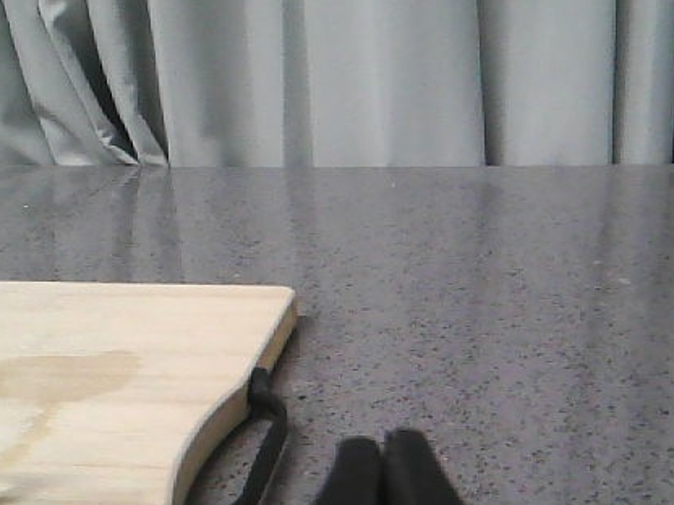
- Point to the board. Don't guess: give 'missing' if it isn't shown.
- (93, 392)
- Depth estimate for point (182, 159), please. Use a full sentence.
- Point (182, 159) is at a depth of 0.748 m.
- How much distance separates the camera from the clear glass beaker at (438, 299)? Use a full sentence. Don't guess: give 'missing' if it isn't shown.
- missing
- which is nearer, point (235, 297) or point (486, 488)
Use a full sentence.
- Between point (235, 297) and point (486, 488), the one more in the foreground is point (486, 488).
